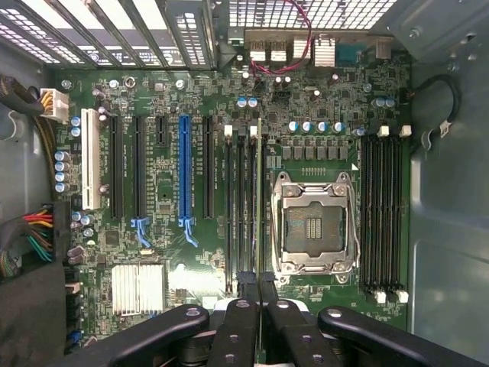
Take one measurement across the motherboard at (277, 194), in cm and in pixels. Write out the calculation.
Physical span ≈ 31.0 cm
Edge pixels: (71, 201), (408, 191)
Span in pixels = √((408 - 71)² + (201 - 191)²) = 337 px
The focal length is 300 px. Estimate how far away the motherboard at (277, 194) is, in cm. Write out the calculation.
Distance from the camera = focal length × physical span / span in pixels = 300 × 31.0 / 337 = 27.6 cm
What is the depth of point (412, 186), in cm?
28.1
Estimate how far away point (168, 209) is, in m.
0.27
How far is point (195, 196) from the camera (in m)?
0.27
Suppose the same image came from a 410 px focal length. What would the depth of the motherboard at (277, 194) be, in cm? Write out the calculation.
Distance from the camera = focal length × physical span / span in pixels = 410 × 31.0 / 337 = 37.7 cm
